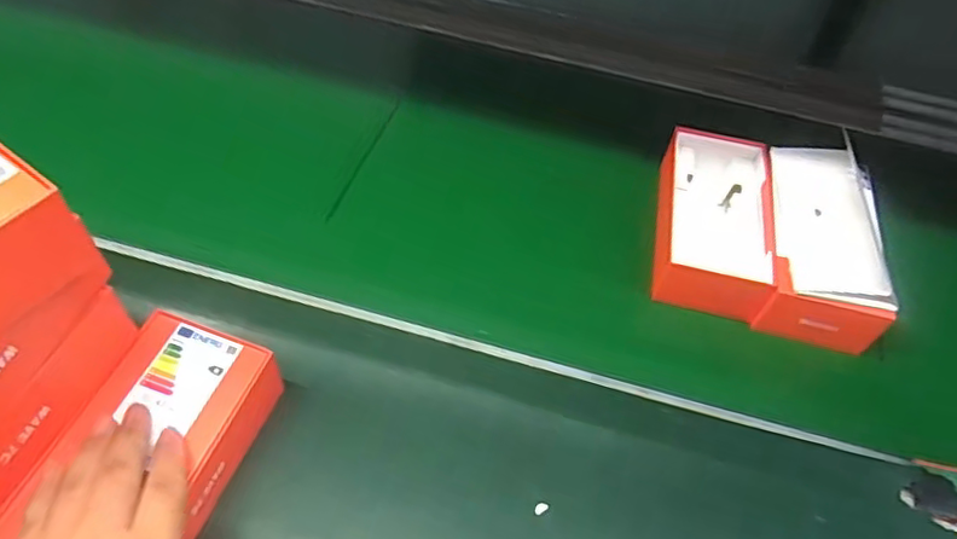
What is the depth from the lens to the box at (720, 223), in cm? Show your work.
Edge pixels: (722, 134), (710, 313)
Physical span across the line of sight: about 16.3 cm
Span in the image = sqrt((722 - 710)^2 + (313 - 134)^2) = 179 px
Focal length: about 680 px
Distance = focal length * physical span / span in the image = 680 * 16.3 / 179 = 61.9 cm
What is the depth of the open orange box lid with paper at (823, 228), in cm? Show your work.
Edge pixels: (845, 128), (820, 345)
Physical span across the line of sight: about 19.0 cm
Span in the image = sqrt((845 - 820)^2 + (345 - 128)^2) = 218 px
Distance = focal length * physical span / span in the image = 680 * 19.0 / 218 = 59.3 cm
